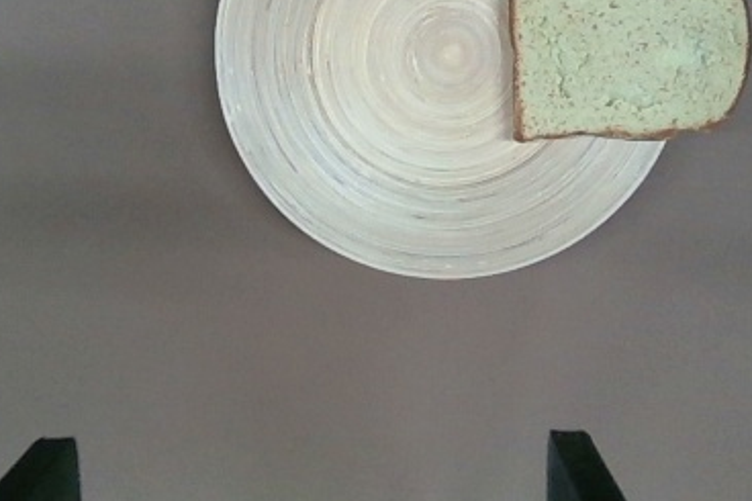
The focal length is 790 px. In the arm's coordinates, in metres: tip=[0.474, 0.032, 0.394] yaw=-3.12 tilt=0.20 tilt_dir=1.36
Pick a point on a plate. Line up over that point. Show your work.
Plate: pixel (364, 48)
Where the gripper would land: (378, 78)
Error right in the picture ≈ -0.010 m
Error up in the picture ≈ 0.021 m
Picture right, in the arm's axes = (cos(yaw), sin(yaw)) = (cos(-3.12), sin(-3.12)) = (-1.000, -0.022)
Picture up, in the arm's axes = (-sin(yaw), cos(yaw)) = (0.022, -1.000)
Move = error right × picture right + error up × picture up = -0.010 × (-1.000, -0.022) + 0.021 × (0.022, -1.000) = (0.010, -0.021) m
Target = tip + move = (0.474, 0.032) + (0.010, -0.021) = (0.484, 0.011) m
Distance to move = √(0.010² + (-0.021)²) = 0.023 m
Already lined up (within 0.02 m)? 0.023 ≥ 0.02, so no
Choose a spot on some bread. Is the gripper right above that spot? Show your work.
Bread: pixel (636, 48)
Where the gripper would land: (378, 78)
Error right in the picture ≈ 0.162 m
Error up in the picture ≈ 0.026 m
Picture right, in the arm's axes = (cos(yaw), sin(yaw)) = (cos(-3.12), sin(-3.12)) = (-1.000, -0.022)
Picture up, in the arm's axes = (-sin(yaw), cos(yaw)) = (0.022, -1.000)
Move = error right × picture right + error up × picture up = 0.162 × (-1.000, -0.022) + 0.026 × (0.022, -1.000) = (-0.161, -0.030) m
Target = tip + move = (0.474, 0.032) + (-0.161, -0.030) = (0.313, 0.002) m
Distance to move = √((-0.161)² + (-0.030)²) = 0.164 m
Lined up (within 0.02 m)? 0.164 ≥ 0.02, so no
